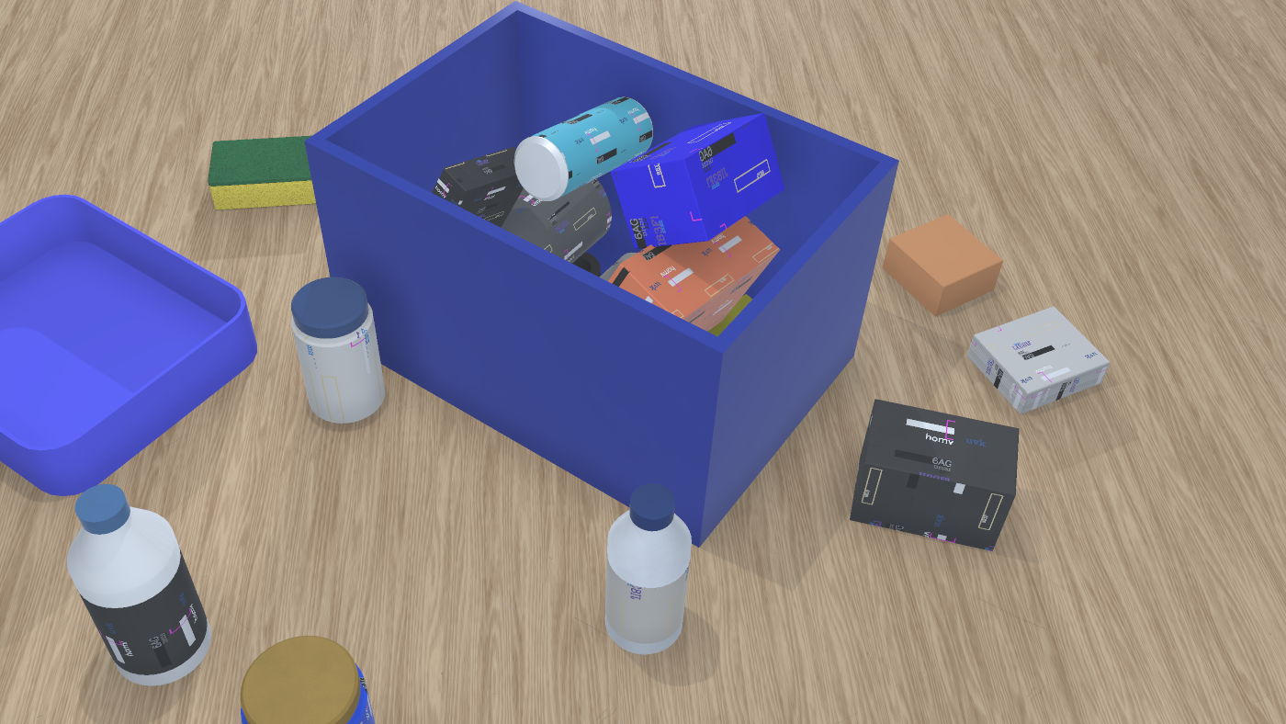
Prompt: Let me know the depth of the box at (941, 265). Use centimeters. Roughly is fine.
Response: approx. 118 cm

Prompt: Is the separation between the can at (582, 148) and the camera under 50 cm? (Y/N)
Response: N

Prompt: Distance of the surface at (654, 480) from camera < 40 cm? (Y/N)
Response: N

Prompt: When you look at this picture and think about how far things are from the camera, which would you say is nearer, the surface at (73, 135) or the jar at (337, 349)?
Response: the jar at (337, 349)

Prompt: Distance of the surface at (641, 429) from the lens? Use centimeters. Roughly is fine.
Response: approx. 94 cm

Prompt: which of the surface at (930, 277) and the surface at (329, 350) does the camera see from farther away
Response: the surface at (930, 277)

Prompt: Can you tell how far the surface at (575, 239) is from the camera? Use centimeters. Roughly is fine.
Response: approx. 112 cm

Prompt: the depth at the surface at (534, 449)? Use centimeters. Roughly is fine.
Response: approx. 105 cm

